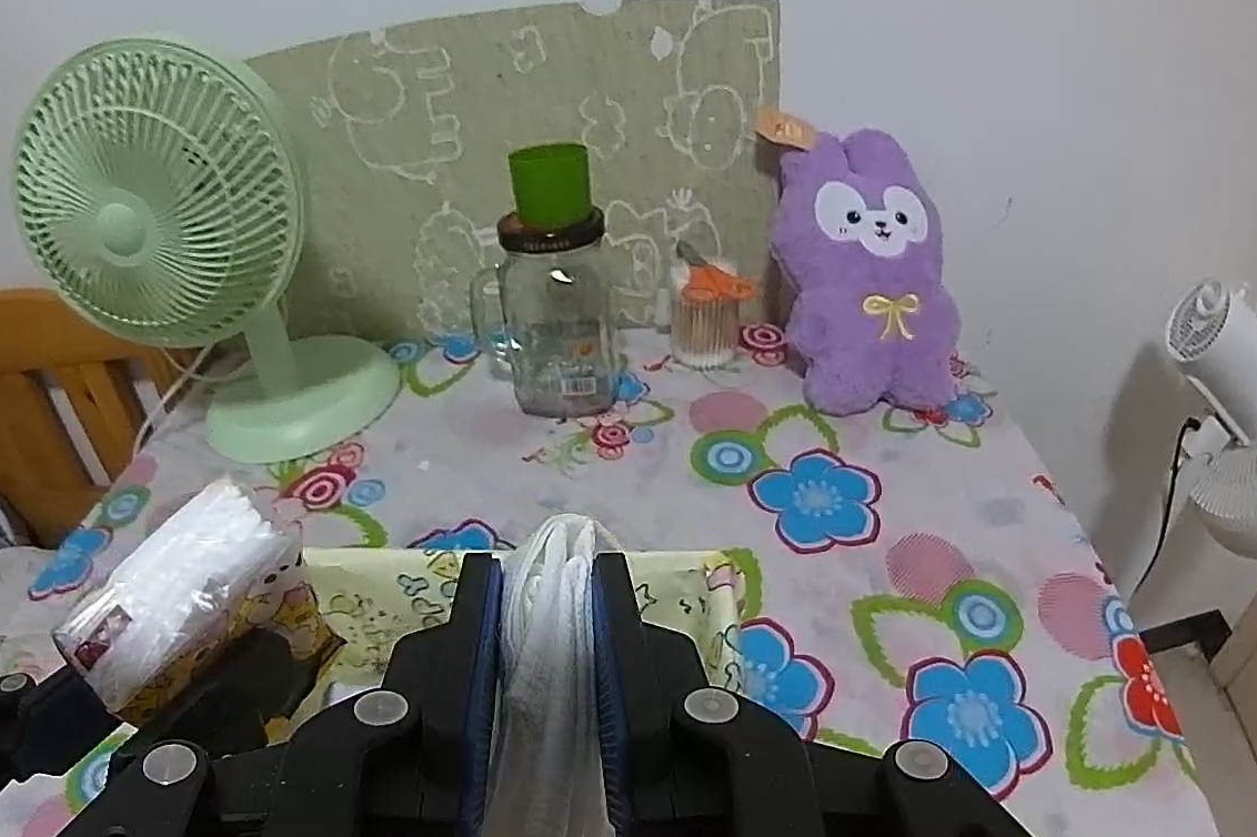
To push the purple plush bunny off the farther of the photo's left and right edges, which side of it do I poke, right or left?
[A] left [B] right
[B] right

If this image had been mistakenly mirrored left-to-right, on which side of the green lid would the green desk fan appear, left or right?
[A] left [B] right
[B] right

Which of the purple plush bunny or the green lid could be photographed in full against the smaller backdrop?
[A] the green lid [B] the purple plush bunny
[A] the green lid

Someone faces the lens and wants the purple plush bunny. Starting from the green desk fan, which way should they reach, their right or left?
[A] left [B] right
[A] left

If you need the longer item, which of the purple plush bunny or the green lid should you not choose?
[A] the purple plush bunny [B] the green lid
[B] the green lid

